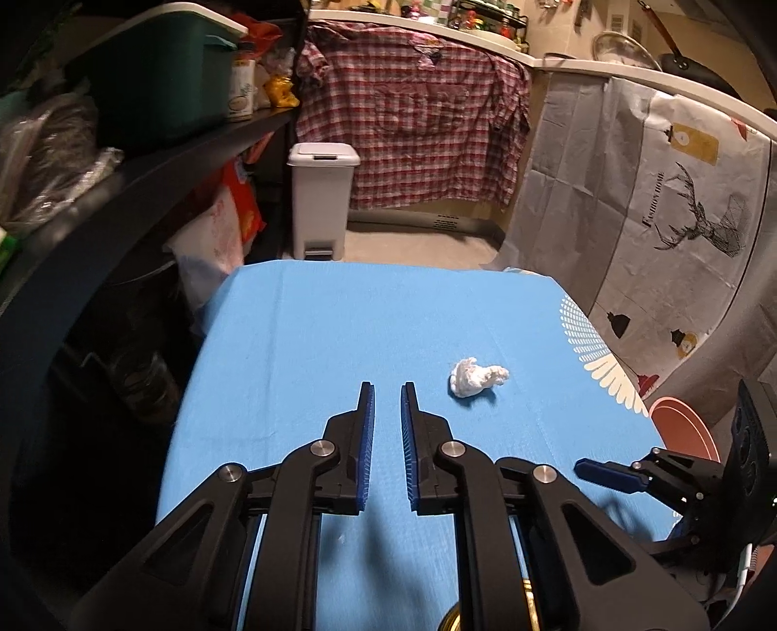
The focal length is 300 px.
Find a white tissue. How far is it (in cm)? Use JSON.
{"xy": [470, 377], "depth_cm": 22.0}
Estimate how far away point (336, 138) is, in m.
0.838
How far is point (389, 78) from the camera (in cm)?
72.1
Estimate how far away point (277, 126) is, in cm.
55.2
